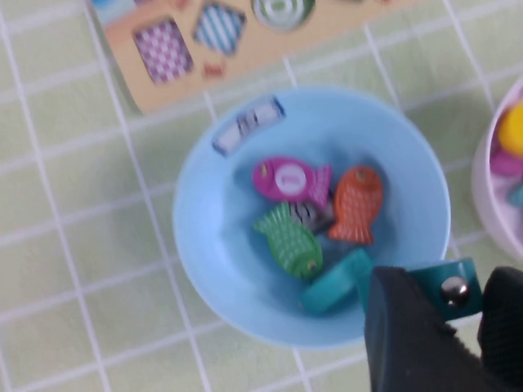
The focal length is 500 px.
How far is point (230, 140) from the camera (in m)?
0.236
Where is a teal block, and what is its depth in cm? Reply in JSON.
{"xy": [336, 282], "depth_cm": 23.1}
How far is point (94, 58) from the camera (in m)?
0.276
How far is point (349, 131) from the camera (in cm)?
24.8
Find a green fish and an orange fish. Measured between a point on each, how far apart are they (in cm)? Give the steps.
Green fish: pixel (291, 242), depth ≈ 24.1 cm
Orange fish: pixel (356, 204), depth ≈ 24.4 cm
Difference across the image ≈ 3.7 cm
Depth difference = 24.4 - 24.1 = 0.3 cm
Distance = √(difference across the image² + depth difference²) = √(3.7² + 0.3²) = 3.7 cm
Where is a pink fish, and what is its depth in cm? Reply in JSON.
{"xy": [291, 180], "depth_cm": 24.7}
